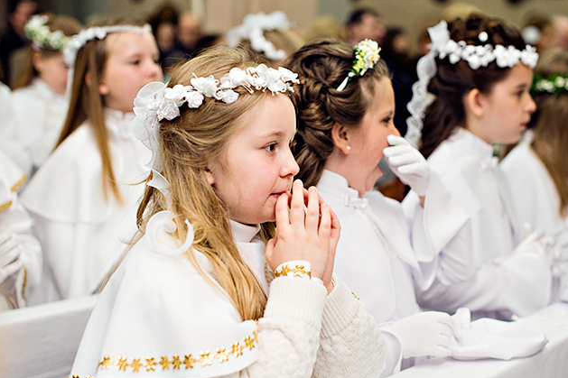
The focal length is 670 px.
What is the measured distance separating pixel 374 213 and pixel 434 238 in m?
0.27

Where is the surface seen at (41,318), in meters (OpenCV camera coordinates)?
(-0.85, 0.46, 2.34)

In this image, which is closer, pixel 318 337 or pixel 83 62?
pixel 318 337

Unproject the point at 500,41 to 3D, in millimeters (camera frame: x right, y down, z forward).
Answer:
(1010, -685, 3126)

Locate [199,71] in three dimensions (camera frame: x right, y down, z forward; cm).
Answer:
(-22, -31, 174)

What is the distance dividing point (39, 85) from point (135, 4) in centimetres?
607

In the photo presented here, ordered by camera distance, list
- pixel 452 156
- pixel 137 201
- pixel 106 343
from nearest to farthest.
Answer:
pixel 106 343 < pixel 137 201 < pixel 452 156

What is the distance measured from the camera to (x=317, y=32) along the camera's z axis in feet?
18.2

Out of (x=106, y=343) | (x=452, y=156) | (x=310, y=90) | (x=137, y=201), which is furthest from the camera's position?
(x=452, y=156)

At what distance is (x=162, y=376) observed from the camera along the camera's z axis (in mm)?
1437

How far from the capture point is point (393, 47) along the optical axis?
7.70 m

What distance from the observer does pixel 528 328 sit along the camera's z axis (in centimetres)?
210

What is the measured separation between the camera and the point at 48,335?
93.6 inches

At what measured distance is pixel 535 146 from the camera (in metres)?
3.78

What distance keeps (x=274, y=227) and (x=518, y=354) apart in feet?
2.79

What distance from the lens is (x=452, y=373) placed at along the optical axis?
1.96 metres

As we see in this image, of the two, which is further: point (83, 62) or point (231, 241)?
point (83, 62)

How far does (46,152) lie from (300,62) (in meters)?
3.09

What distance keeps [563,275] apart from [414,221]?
1.02m

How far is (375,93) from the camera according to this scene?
2.28 m

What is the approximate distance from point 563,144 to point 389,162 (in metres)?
1.86

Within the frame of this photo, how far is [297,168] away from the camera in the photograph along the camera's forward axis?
68.7 inches

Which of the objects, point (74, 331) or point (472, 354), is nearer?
point (472, 354)
